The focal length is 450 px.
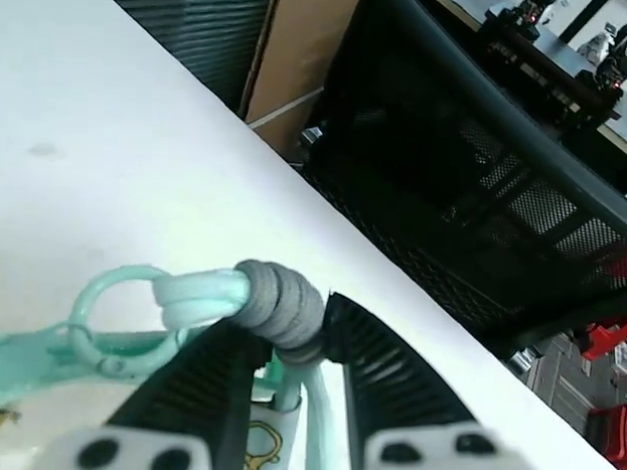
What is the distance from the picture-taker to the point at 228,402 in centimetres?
9.1

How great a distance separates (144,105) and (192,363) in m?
0.44

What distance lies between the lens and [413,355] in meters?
0.11

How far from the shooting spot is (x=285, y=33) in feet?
4.17

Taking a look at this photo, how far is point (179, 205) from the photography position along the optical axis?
1.385 ft

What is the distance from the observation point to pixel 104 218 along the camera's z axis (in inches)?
14.96

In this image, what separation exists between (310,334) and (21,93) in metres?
0.43

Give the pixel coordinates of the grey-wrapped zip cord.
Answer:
(284, 314)

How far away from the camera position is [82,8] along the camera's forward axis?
0.54 meters

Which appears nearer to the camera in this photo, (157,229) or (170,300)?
(170,300)

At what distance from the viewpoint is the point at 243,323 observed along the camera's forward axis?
0.11 metres

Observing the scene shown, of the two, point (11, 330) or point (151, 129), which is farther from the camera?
point (151, 129)

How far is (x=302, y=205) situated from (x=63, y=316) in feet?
0.84

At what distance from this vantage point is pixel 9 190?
0.36 metres

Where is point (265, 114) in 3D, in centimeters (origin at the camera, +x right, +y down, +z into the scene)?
(-15.9, -39.8, 150.0)

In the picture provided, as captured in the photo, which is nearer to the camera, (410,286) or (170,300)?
(170,300)

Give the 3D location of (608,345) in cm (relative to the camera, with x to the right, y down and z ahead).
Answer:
(112.5, 42.3, 171.4)

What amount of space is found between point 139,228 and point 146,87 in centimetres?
19.5
